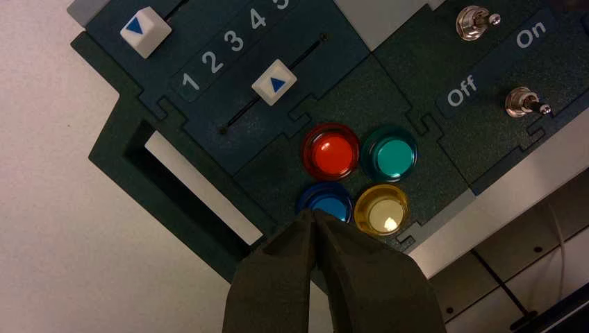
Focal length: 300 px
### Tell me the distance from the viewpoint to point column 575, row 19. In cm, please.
approximately 15.9 centimeters

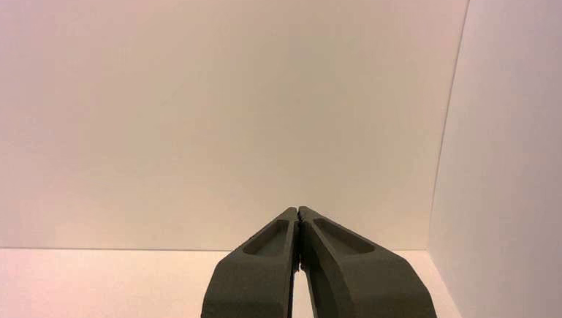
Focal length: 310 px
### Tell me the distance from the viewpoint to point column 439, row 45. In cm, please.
approximately 52.6 centimeters

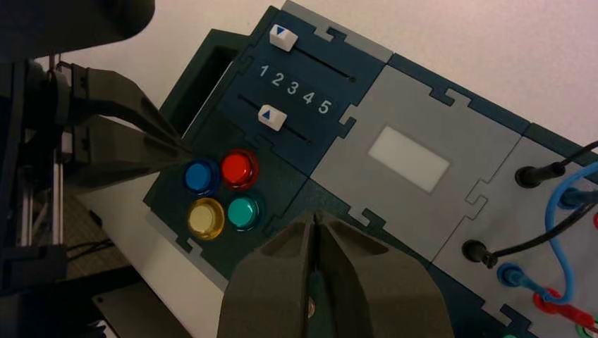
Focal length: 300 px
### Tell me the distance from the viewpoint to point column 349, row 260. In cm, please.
approximately 8.4 centimeters

